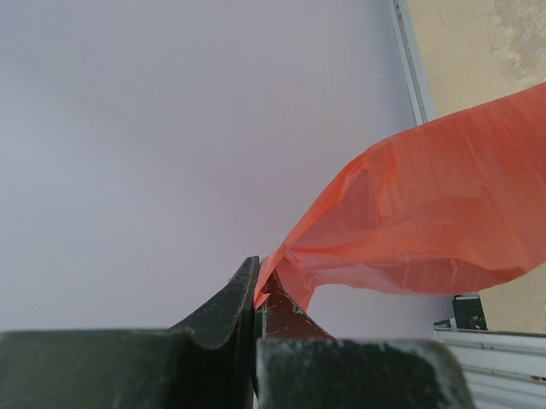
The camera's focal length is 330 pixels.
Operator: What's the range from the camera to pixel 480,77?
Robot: It's 40.8 centimeters away.
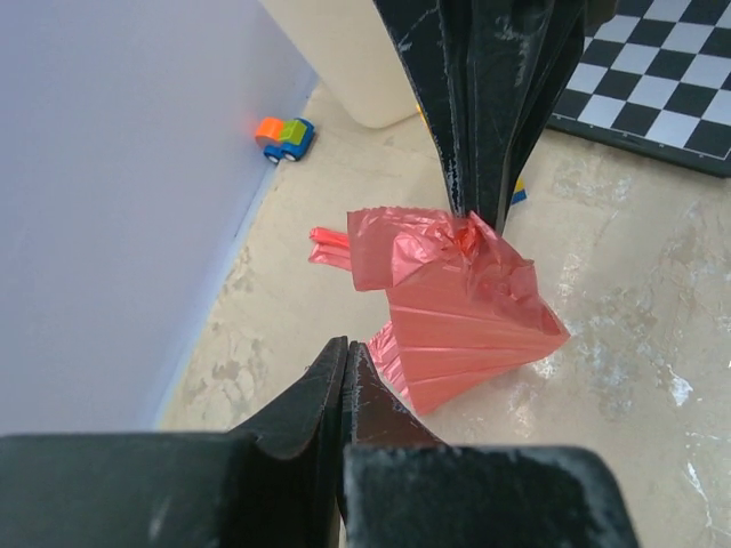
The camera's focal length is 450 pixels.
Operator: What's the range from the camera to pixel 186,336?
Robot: It's 64.4 centimeters away.
